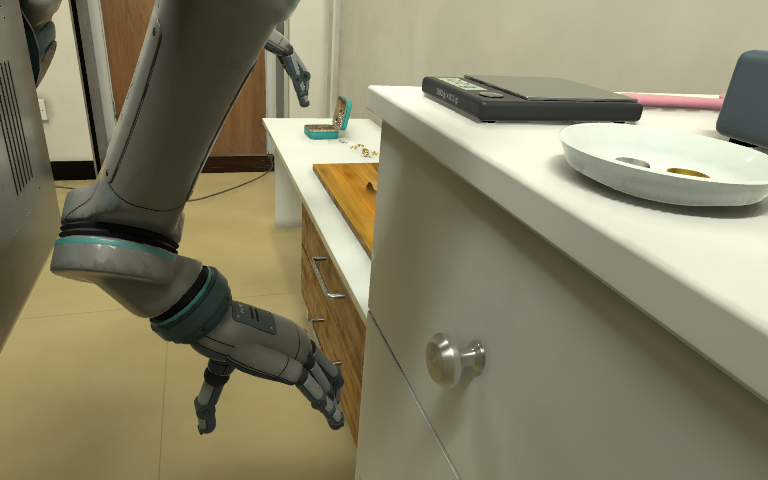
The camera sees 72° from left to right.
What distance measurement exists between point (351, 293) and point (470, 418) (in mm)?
542

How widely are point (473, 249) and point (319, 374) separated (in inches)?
7.96

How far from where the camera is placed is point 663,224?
0.708 ft

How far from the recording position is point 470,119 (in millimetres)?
378

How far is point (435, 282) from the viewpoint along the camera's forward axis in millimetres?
396

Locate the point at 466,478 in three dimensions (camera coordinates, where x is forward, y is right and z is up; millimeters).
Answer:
(367, 57, -165)

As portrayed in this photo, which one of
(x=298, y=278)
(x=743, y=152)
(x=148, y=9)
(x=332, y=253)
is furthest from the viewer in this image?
(x=148, y=9)

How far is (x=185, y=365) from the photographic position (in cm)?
132.1

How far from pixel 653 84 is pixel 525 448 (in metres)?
0.679

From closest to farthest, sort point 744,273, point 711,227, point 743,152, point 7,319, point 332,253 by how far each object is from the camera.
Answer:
point 744,273 < point 711,227 < point 743,152 < point 7,319 < point 332,253

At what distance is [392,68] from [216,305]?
1.560 metres

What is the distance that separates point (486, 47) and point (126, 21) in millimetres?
2039

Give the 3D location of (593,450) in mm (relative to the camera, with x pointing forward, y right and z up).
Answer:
(240, 95, -95)

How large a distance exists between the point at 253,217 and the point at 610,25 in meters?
1.630

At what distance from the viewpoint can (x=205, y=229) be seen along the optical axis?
2.047 metres

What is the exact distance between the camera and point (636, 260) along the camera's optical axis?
19.3cm

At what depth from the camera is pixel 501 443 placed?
31.8cm

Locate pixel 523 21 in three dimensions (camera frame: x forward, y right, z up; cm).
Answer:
(107.9, 28.4, 44.5)

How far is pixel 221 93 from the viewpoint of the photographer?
278 mm

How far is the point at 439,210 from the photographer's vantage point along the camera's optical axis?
380 millimetres

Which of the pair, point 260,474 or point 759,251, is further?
point 260,474

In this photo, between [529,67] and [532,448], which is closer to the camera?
[532,448]

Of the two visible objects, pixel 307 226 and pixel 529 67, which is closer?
pixel 529 67
